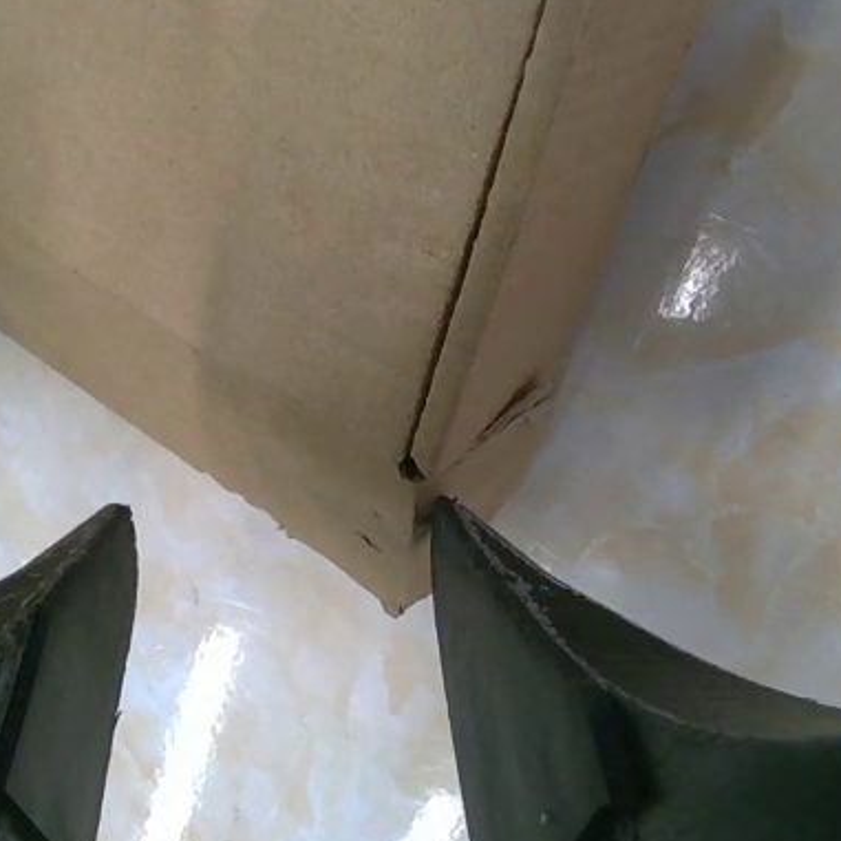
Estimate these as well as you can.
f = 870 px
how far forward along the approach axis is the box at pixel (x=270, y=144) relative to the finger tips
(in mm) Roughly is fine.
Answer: Looks like 26 millimetres.
